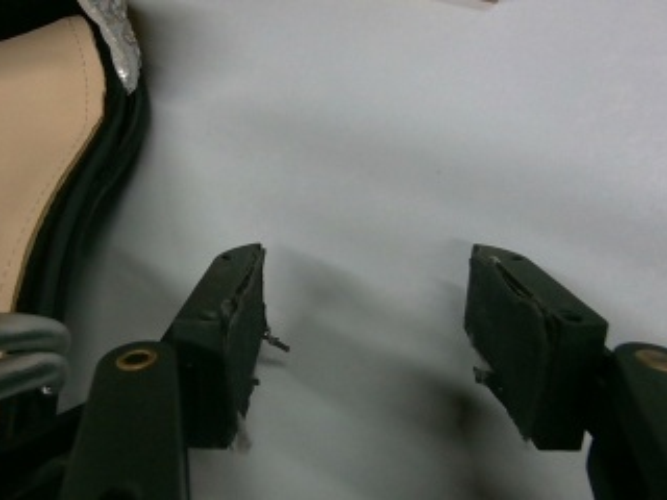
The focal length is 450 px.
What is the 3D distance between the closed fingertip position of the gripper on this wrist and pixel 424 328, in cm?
2.1

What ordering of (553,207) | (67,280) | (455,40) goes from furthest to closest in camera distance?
1. (455,40)
2. (553,207)
3. (67,280)

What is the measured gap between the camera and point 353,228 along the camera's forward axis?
4.94 inches

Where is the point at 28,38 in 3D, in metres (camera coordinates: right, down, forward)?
(-0.099, -0.069, 0.144)

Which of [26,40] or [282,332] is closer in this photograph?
[282,332]

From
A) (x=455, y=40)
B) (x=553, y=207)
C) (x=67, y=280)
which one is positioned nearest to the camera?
(x=67, y=280)

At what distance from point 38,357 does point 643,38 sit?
17.3 cm

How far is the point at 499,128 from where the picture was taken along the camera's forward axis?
0.130 metres

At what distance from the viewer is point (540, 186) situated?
0.404 feet

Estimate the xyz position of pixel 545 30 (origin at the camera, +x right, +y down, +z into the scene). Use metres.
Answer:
(0.065, -0.068, 0.140)

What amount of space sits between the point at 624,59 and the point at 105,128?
150 mm

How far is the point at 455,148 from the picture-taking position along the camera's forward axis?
130 mm

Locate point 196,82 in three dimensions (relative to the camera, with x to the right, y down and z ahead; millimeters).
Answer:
(-45, -55, 149)

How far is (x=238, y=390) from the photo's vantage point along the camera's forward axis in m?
0.073

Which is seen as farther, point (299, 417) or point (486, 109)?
point (486, 109)

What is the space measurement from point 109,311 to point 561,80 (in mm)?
146

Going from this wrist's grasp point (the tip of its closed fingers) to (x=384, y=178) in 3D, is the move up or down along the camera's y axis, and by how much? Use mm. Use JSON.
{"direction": "up", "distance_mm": 27}

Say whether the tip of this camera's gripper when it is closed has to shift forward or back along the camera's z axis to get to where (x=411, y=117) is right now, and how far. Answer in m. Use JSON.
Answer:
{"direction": "forward", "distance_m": 0.022}

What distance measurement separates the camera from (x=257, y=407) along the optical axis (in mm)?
112

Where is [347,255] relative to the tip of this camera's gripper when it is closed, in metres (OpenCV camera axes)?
(-0.003, -0.005, 0.011)

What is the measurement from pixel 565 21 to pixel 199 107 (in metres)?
0.118

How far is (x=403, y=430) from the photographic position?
107mm

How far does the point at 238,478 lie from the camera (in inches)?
4.23

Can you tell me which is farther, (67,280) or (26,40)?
(26,40)

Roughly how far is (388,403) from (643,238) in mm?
77

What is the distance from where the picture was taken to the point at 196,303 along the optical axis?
2.86 inches
